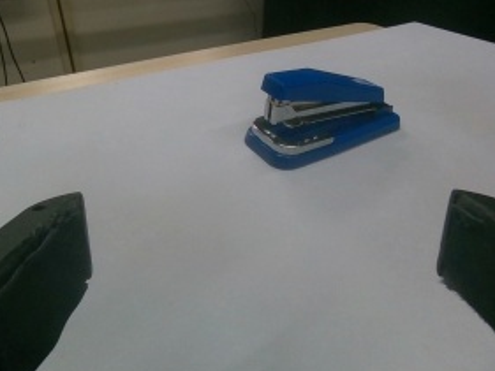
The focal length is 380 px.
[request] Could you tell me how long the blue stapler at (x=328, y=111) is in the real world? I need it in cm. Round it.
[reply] 11 centimetres
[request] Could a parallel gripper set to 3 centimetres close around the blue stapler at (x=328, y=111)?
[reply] no
